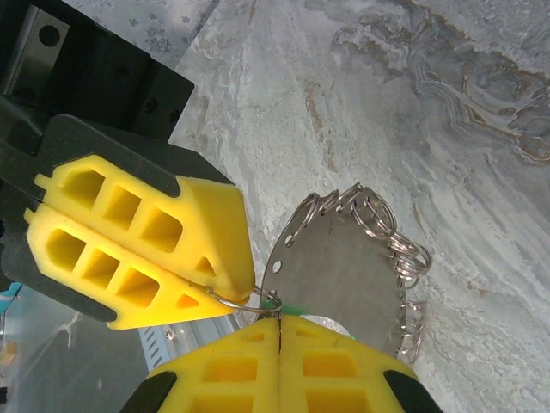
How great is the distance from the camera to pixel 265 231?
12.98 inches

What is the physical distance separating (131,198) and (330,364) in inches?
2.69

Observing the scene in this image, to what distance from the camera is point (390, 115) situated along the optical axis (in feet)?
0.919

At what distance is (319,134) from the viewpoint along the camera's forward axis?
32.4 cm

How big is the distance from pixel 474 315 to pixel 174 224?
0.191 metres

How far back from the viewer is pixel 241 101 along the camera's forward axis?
0.425 metres

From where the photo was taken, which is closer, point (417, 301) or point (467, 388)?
point (467, 388)

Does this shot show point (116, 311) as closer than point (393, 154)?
Yes

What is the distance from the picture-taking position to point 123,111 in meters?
0.128

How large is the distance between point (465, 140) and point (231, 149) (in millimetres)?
254

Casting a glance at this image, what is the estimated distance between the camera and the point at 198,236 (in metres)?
0.092

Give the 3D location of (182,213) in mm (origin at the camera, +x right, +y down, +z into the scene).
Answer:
(-25, 2, 91)

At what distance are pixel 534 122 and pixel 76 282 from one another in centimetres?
26.2

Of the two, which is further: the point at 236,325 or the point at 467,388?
the point at 236,325

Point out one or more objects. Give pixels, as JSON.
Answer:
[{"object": "keyring", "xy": [344, 275]}]

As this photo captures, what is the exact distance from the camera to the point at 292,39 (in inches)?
15.62

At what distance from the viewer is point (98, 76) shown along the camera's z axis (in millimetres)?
116

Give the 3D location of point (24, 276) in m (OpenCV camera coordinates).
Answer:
(-0.074, 0.020, 0.097)
